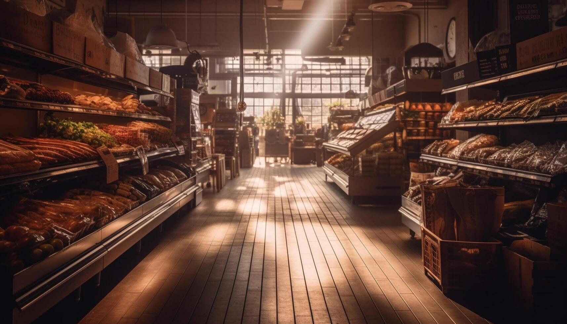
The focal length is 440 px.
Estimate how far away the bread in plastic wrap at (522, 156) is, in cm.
338.5
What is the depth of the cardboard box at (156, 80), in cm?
580.9
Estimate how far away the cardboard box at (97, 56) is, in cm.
391.4
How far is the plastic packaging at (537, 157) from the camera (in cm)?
315.2
